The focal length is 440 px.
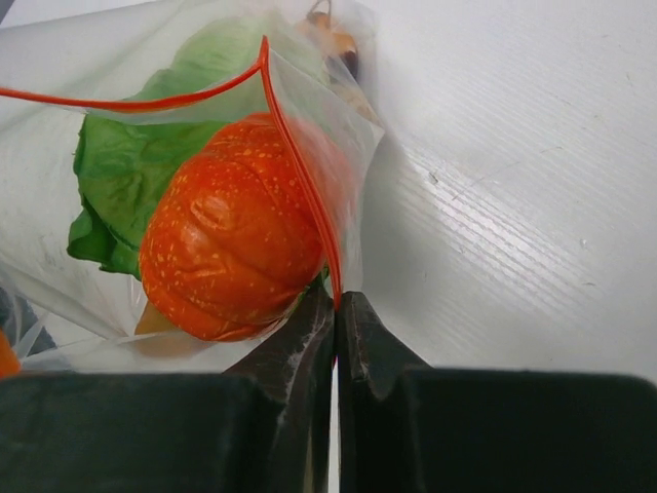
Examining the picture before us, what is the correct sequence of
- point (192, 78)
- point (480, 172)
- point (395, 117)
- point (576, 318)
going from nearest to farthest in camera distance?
point (192, 78), point (576, 318), point (480, 172), point (395, 117)

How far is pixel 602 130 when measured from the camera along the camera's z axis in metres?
0.250

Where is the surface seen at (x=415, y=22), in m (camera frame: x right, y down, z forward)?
(0.061, -0.157, 0.305)

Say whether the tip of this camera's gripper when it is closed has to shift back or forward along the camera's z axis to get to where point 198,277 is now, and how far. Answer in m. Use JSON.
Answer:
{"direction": "back", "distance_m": 0.018}

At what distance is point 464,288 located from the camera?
269mm

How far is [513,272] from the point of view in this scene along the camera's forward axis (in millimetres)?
259

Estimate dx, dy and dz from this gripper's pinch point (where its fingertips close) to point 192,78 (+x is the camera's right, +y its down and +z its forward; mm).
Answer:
(-67, -97, 61)

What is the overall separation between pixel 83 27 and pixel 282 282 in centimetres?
42.7

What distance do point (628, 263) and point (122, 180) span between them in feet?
0.843

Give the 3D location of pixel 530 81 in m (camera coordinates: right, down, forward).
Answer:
(0.126, -0.103, 0.270)

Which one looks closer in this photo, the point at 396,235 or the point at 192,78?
the point at 192,78

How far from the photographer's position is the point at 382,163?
29.9 centimetres

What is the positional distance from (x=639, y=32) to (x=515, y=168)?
10.4 cm

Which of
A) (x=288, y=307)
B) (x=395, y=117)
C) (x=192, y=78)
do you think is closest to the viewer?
(x=288, y=307)

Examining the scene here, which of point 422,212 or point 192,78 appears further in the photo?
point 422,212

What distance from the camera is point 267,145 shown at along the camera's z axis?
14.5cm

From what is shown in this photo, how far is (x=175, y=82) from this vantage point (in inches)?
8.15

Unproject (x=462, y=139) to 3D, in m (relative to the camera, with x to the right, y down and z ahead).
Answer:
(0.086, -0.069, 0.281)

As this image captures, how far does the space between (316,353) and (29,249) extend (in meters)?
0.441

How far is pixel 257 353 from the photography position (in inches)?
3.52

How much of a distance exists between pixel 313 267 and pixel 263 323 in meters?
0.024

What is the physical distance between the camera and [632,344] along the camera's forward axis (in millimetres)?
230

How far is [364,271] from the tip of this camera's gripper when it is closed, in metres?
0.148

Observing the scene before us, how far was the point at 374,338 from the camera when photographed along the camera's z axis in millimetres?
98

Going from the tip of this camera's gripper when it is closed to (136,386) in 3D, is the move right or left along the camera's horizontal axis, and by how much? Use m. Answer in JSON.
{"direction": "left", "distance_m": 0.017}

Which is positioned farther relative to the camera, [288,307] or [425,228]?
[425,228]

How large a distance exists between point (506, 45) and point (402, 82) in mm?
70
